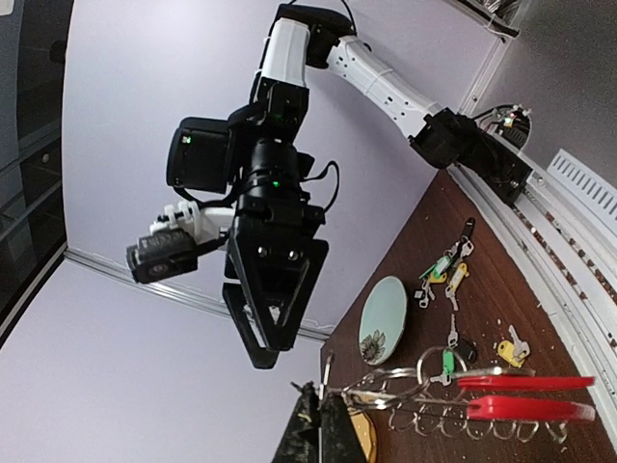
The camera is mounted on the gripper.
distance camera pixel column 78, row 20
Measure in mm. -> 481 millimetres.
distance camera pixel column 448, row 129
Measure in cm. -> Around 42 centimetres.
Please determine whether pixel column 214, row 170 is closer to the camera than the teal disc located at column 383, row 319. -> yes
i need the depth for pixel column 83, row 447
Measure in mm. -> Depth: 518 millimetres.
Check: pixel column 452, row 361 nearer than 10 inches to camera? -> no
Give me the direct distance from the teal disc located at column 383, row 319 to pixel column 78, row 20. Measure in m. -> Close to 0.99 metres.
